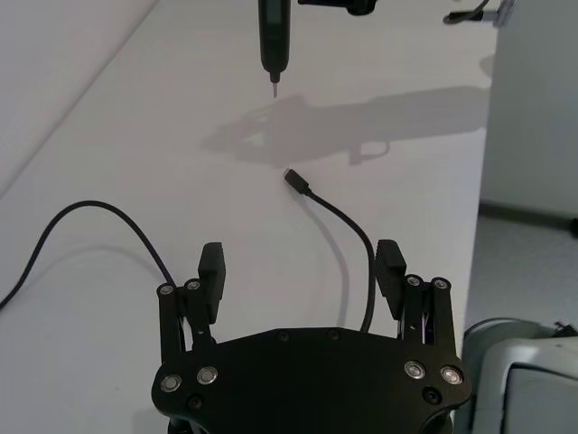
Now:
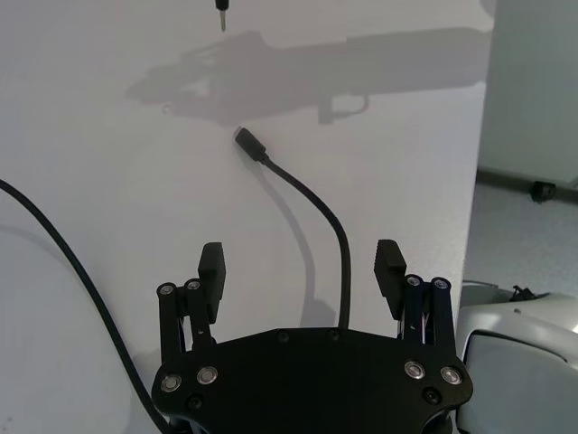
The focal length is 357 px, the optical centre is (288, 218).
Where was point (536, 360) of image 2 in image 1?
out of view
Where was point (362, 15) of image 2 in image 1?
[386, 78]
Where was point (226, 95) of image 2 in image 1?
[276, 145]
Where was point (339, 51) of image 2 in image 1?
[366, 107]
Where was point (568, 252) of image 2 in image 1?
out of view
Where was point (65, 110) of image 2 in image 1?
[154, 159]
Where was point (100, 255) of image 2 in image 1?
[183, 266]
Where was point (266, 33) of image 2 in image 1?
[307, 95]
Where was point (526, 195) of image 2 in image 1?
[564, 233]
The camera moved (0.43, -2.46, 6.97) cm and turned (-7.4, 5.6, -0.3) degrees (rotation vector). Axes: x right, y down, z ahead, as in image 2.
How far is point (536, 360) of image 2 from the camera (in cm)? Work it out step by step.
Match in image 1: out of view, so can't triangulate
Depth by eye ≈ 57.5 cm
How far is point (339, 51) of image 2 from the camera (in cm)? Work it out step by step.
Match in image 1: (366, 107)
Lens distortion: small
Without the rotation = (366, 107) rotated by (7.4, -5.6, 0.3) degrees = (334, 57)
Shift in y = 57 - 51 = 6 px, too small to triangulate
Depth by eye ≈ 36.8 cm
